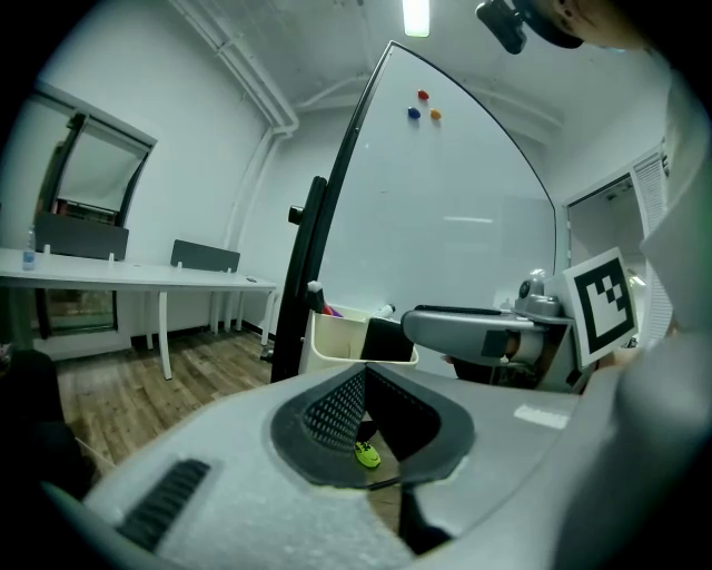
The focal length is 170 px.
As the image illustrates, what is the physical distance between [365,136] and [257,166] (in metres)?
2.35

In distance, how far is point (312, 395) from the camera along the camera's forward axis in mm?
67

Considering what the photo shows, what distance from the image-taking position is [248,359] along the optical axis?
145.1 cm

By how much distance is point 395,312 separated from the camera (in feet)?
0.87

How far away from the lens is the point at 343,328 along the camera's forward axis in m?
0.19

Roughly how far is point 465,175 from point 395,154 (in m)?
0.18

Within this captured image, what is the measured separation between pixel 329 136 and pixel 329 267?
7.794 feet

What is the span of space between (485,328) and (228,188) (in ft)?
7.86

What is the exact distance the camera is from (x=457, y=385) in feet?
0.23

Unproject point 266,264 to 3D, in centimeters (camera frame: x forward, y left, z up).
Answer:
(187.1, 110.8, 22.6)

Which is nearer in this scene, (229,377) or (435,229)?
(435,229)

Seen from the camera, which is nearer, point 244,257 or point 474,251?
point 474,251

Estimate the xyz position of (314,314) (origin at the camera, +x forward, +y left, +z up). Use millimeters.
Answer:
(172, 46, -33)

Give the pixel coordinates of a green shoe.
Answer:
(366, 453)

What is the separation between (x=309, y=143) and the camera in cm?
174.7

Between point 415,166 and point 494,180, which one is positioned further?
point 494,180

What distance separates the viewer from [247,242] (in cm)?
190.1

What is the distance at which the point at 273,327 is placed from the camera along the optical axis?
1.92 metres
